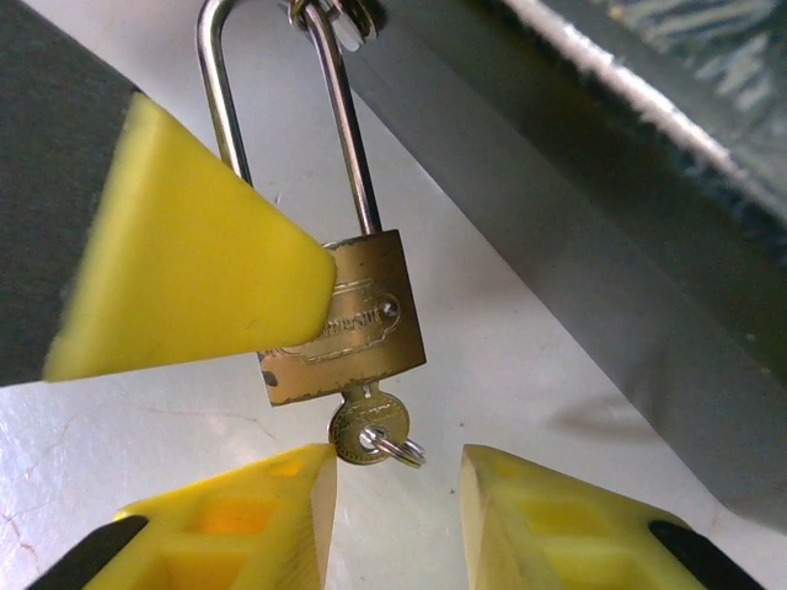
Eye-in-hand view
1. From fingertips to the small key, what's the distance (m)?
0.013
